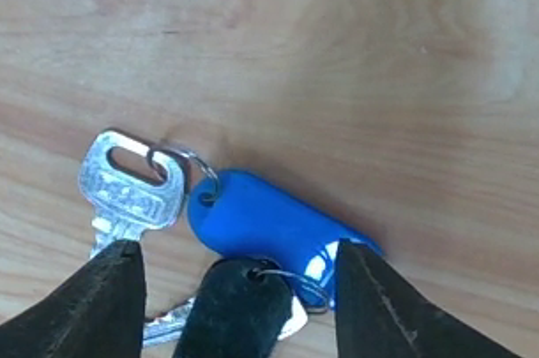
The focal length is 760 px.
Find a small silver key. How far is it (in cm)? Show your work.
Location: (135, 205)
Opposite edges: (123, 134), (143, 231)
Span in the image = sqrt((143 - 123)^2 + (231 - 134)^2) = 99 px
Actual span: about 2.4 cm
Depth = focal length * actual span / span in the image = 760 * 2.4 / 99 = 18.4 cm
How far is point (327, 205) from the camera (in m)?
0.171
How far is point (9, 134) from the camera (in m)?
0.178
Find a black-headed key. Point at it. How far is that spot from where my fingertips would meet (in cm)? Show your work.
Where the fingertips would meet: pixel (209, 258), depth: about 14.9 cm
Black-headed key: pixel (244, 298), depth: about 17.3 cm
Ahead = object depth - fingertip depth = 17.3 - 14.9 = 2.4 cm
Right of the fingertips: about 0.7 cm
Down from the fingertips: about 1.2 cm
Distance = sqrt(ahead^2 + right^2 + down^2) = sqrt(2.4^2 + 0.7^2 + 1.2^2) = 2.8 cm
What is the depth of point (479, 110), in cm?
15.6
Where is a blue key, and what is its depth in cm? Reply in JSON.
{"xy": [255, 223], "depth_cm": 17.1}
